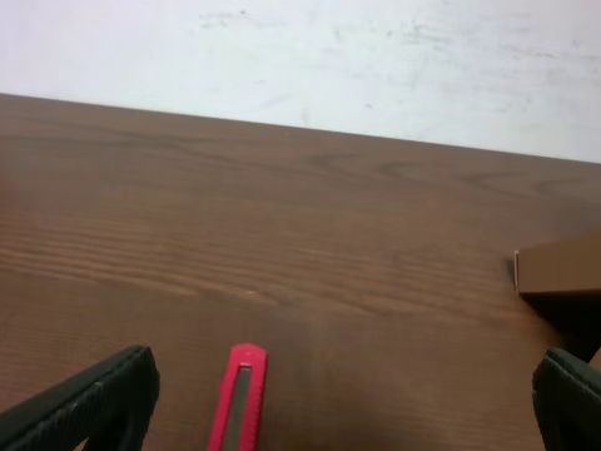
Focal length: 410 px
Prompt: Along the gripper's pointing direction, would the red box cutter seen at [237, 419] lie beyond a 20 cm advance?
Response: no

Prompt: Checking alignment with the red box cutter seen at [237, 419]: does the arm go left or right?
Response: Left, no doubt.

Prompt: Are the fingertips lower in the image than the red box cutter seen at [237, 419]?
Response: No.

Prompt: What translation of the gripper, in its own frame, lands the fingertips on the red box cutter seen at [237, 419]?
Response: It's 6.0 cm to the left, 13.1 cm down and 9.0 cm forward in the gripper's frame.

